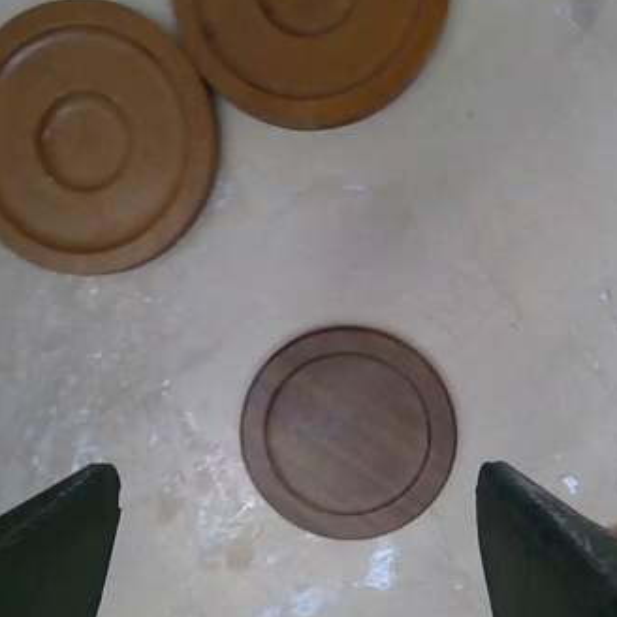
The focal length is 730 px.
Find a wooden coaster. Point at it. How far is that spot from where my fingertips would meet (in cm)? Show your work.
Where the fingertips would meet: pixel (296, 479), depth ≈ 14.8 cm
Wooden coaster: pixel (87, 128), depth ≈ 29.7 cm
Ahead = object depth - fingertip depth = 29.7 - 14.8 = 14.9 cm
Right of the fingertips ≈ -9.3 cm
Down from the fingertips ≈ -11.7 cm
Straight-line distance = sqrt(ahead^2 + right^2 + down^2) = sqrt(14.9^2 + (-9.3)^2 + (-11.7)^2) = 21.1 cm
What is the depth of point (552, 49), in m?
0.285
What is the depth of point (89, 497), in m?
0.129
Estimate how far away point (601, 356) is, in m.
0.297
